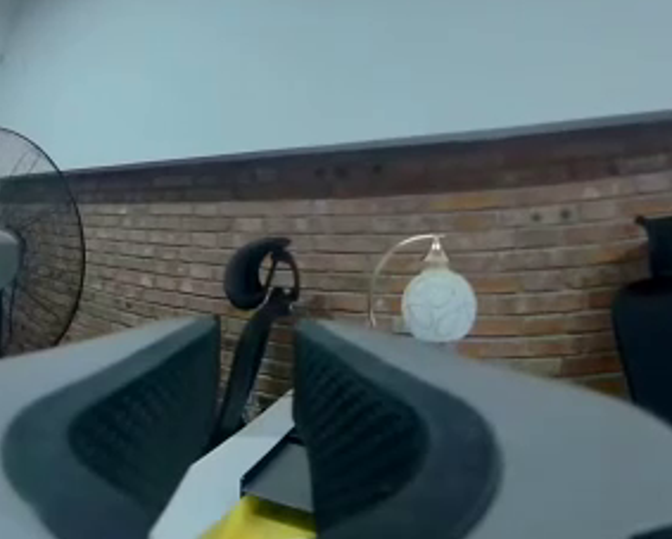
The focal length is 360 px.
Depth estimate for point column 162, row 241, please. 131.5 cm
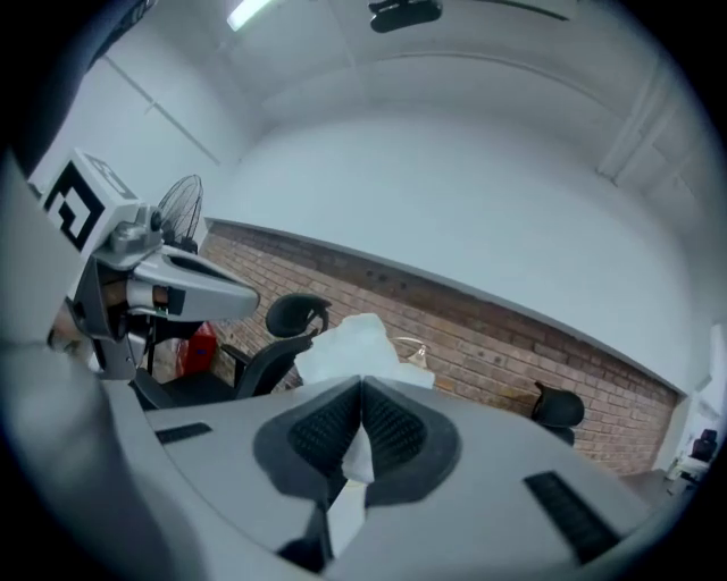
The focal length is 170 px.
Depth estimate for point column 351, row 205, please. 88.9 cm
